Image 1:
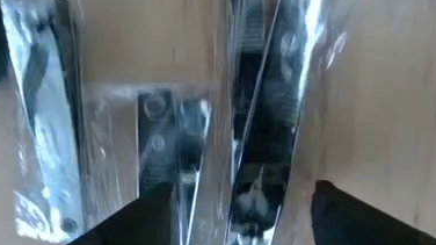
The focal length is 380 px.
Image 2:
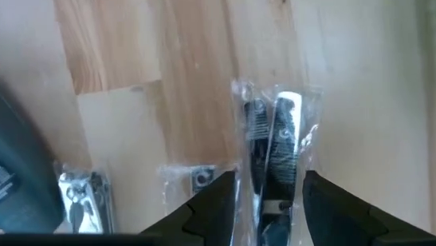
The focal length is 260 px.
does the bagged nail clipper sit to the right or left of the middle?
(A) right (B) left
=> (B) left
